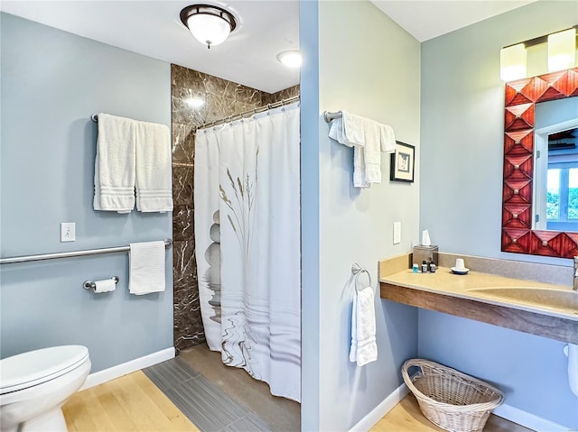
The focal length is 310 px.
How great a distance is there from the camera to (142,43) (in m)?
2.16

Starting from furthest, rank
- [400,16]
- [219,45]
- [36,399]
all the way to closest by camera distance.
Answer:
[219,45] → [400,16] → [36,399]

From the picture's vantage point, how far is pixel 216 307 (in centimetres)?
260

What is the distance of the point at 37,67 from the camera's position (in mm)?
1899

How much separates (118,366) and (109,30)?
7.55 ft

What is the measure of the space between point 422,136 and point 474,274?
0.98 meters

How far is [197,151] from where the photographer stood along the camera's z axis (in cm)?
261

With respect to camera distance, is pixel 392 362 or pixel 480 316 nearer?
pixel 480 316

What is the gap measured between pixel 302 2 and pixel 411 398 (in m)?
2.42

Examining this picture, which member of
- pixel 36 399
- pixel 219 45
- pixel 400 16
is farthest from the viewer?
pixel 219 45

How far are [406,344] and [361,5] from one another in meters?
2.08

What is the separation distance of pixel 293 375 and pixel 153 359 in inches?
46.4

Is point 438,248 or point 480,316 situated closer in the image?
point 480,316

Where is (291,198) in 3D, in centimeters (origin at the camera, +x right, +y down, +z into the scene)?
(1, -11, 197)

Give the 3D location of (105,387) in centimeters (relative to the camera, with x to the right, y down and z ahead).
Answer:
(-127, 118, 215)

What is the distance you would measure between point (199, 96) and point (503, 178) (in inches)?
92.3

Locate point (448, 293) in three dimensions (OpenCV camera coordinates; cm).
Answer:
(79, 39, 155)

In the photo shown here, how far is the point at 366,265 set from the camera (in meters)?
1.74

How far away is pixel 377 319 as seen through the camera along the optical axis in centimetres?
182

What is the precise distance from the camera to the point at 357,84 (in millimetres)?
1646

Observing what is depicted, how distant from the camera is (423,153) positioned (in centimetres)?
219

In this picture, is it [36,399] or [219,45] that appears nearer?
[36,399]

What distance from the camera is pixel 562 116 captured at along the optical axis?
1.67 meters
